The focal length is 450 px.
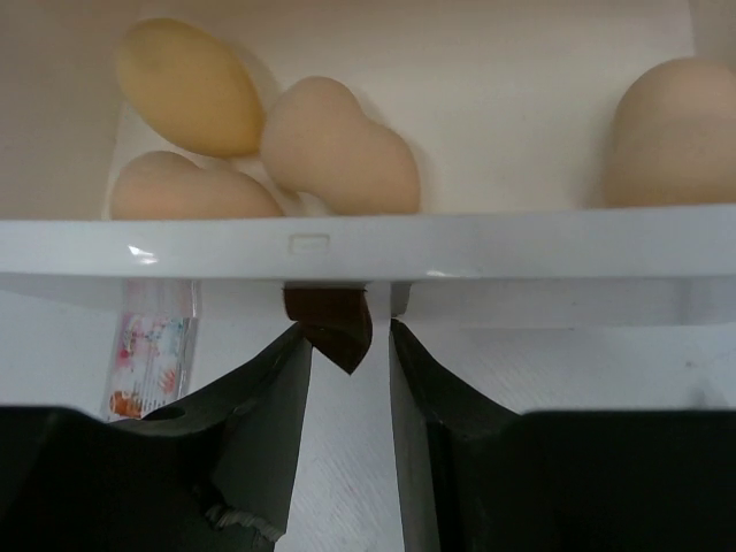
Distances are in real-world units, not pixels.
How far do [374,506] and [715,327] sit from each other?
0.806ft

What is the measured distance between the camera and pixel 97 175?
179 millimetres

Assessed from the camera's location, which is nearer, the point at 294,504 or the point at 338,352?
the point at 338,352

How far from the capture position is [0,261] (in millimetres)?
109

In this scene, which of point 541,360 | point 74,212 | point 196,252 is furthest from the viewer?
point 541,360

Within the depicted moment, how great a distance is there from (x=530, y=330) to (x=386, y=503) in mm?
147

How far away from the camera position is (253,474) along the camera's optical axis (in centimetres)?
7.6

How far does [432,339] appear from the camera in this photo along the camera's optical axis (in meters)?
0.310

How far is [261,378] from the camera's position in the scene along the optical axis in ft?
0.307

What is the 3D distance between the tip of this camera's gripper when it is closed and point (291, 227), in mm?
54

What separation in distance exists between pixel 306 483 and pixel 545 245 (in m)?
0.266

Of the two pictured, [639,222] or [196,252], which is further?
[196,252]

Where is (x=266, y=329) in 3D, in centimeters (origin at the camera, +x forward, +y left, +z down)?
(33.3, 7.5, 3.4)

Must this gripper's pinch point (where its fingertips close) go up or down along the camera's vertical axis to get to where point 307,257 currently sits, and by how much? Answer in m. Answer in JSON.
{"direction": "up", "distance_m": 0.022}

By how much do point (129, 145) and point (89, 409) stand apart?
25.2 cm

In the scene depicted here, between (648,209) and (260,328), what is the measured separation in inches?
11.22

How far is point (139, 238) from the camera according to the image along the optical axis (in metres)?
0.113

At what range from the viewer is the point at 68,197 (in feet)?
0.561

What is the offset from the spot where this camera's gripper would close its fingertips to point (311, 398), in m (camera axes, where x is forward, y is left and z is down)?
(0.166, 0.034, 0.064)

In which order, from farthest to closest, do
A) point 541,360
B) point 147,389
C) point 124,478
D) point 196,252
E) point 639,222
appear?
point 147,389 → point 541,360 → point 196,252 → point 639,222 → point 124,478

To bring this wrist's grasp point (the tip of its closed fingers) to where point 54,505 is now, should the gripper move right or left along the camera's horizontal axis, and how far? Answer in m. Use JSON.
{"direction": "left", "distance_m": 0.017}

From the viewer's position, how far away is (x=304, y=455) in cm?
30.7

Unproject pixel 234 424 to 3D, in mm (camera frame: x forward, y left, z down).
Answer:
(67, 20, 21)

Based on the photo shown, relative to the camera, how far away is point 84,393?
34.6 cm

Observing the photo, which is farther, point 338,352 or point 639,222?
point 338,352

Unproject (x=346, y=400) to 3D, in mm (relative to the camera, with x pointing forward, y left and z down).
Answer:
(311, 15, 81)

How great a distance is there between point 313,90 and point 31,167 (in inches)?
4.36
